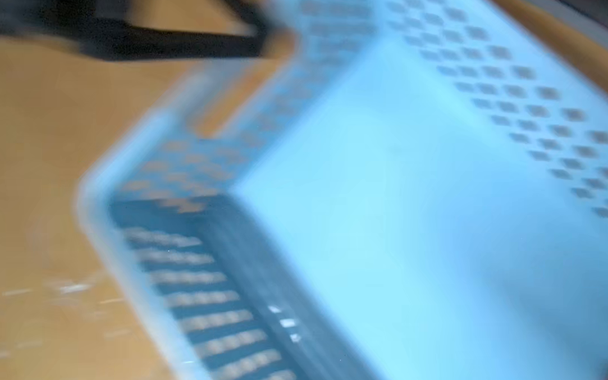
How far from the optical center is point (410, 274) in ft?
0.841

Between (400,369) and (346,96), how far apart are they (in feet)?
0.637

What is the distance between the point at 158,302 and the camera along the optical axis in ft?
0.638

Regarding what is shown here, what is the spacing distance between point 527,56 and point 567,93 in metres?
0.028

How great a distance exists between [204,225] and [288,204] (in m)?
0.065

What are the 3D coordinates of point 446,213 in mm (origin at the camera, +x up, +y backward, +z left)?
(-17, -267, -106)

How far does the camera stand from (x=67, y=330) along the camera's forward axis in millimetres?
306

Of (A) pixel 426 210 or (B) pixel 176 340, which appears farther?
(A) pixel 426 210

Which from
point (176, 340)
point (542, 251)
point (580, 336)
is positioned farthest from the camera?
point (542, 251)

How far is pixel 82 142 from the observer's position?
0.381 metres

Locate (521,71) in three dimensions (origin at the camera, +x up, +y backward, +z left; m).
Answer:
(0.063, -0.210, -0.126)

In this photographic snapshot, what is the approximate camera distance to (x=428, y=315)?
0.795ft

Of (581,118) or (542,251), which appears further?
(542,251)

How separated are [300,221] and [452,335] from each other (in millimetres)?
134

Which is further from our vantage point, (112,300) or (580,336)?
(112,300)

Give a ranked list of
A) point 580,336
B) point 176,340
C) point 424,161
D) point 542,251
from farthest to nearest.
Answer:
point 424,161, point 542,251, point 580,336, point 176,340

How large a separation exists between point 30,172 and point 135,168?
0.723ft

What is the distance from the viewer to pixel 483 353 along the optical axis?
22.4 centimetres

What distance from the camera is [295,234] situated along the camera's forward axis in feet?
0.947

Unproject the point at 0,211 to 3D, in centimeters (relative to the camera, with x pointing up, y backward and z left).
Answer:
(-2.0, -37.0, 26.6)

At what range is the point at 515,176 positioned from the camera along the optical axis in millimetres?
265

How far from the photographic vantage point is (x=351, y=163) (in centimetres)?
29.6

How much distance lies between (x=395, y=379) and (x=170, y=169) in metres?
0.190
